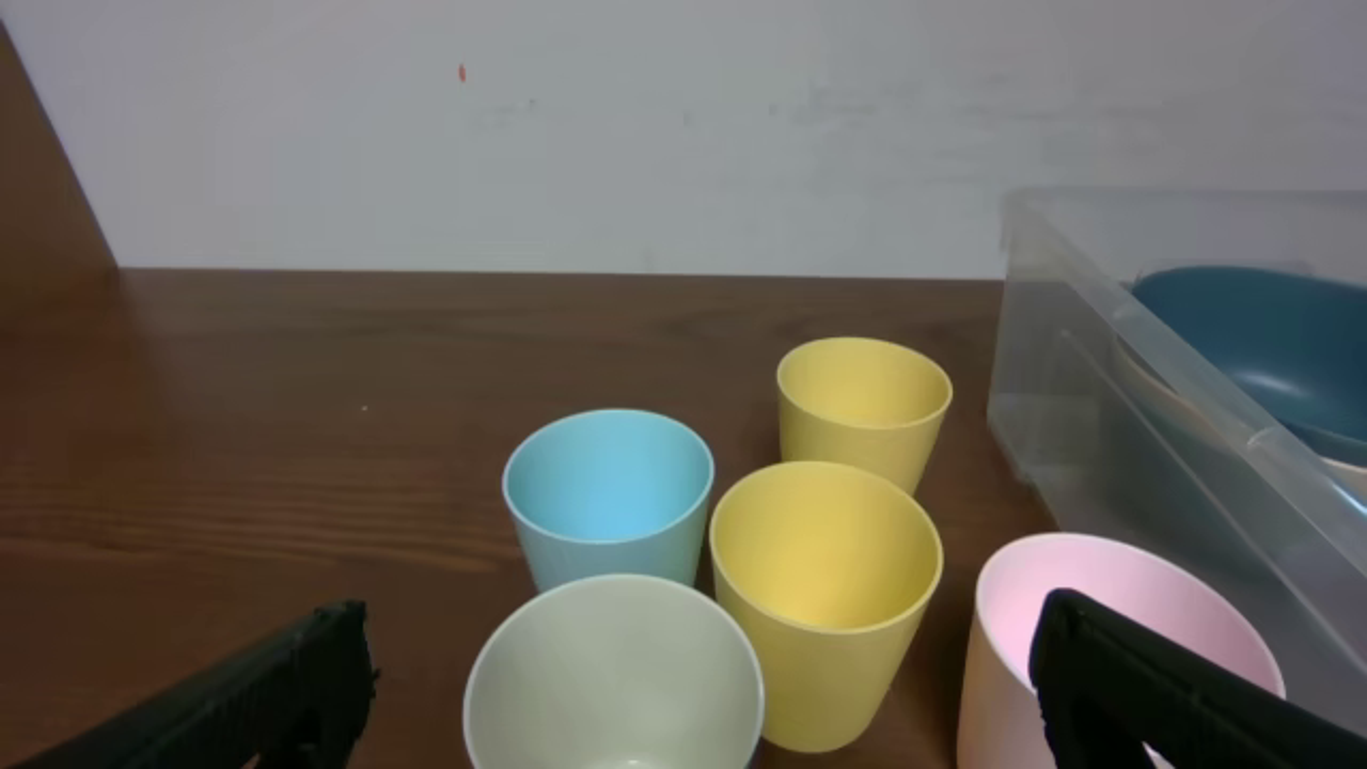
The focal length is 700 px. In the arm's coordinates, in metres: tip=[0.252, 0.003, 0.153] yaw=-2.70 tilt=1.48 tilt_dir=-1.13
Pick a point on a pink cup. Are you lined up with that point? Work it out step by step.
Pink cup: at (1126, 577)
Spot straight below the gripper: below the image
Gap right in the image ≈ 0.145 m
Gap up in the image ≈ 0.093 m
Image right, in the arm's axes = (cos(yaw), sin(yaw)) = (cos(-2.70), sin(-2.70)) = (-0.904, -0.427)
Image up, in the arm's axes = (-sin(yaw), cos(yaw)) = (0.427, -0.904)
Move = gap right * image right + gap up * image up = 0.145 * (-0.904, -0.427) + 0.093 * (0.427, -0.904) = (-0.091, -0.146) m
New position = tip + move = (0.252, 0.003) + (-0.091, -0.146) = (0.161, -0.143) m
Distance to move = sqrt((-0.091)^2 + (-0.146)^2) = 0.172 m
Lined up (within 0.02 m)? 0.172 >= 0.02, so no
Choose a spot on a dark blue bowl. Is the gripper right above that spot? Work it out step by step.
Dark blue bowl: at (1274, 323)
Spot straight below the gripper: below the image
Gap right in the image ≈ 0.321 m
Gap up in the image ≈ 0.271 m
Image right, in the arm's axes = (cos(yaw), sin(yaw)) = (cos(-2.70), sin(-2.70)) = (-0.904, -0.427)
Image up, in the arm's axes = (-sin(yaw), cos(yaw)) = (0.427, -0.904)
Move = gap right * image right + gap up * image up = 0.321 * (-0.904, -0.427) + 0.271 * (0.427, -0.904) = (-0.174, -0.382) m
New position = tip + move = (0.252, 0.003) + (-0.174, -0.382) = (0.078, -0.379) m
Distance to move = sqrt((-0.174)^2 + (-0.382)^2) = 0.420 m
Lined up (within 0.02 m)? 0.420 >= 0.02, so no
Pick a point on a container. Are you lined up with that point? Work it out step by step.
Container: at (1165, 468)
Spot straight below the gripper: below the image
Gap right in the image ≈ 0.173 m
Gap up in the image ≈ 0.130 m
Image right, in the arm's axes = (cos(yaw), sin(yaw)) = (cos(-2.70), sin(-2.70)) = (-0.904, -0.427)
Image up, in the arm's axes = (-sin(yaw), cos(yaw)) = (0.427, -0.904)
Move = gap right * image right + gap up * image up = 0.173 * (-0.904, -0.427) + 0.130 * (0.427, -0.904) = (-0.101, -0.191) m
New position = tip + move = (0.252, 0.003) + (-0.101, -0.191) = (0.151, -0.188) m
Distance to move = sqrt((-0.101)^2 + (-0.191)^2) = 0.216 m
Lined up (within 0.02 m)? 0.216 >= 0.02, so no
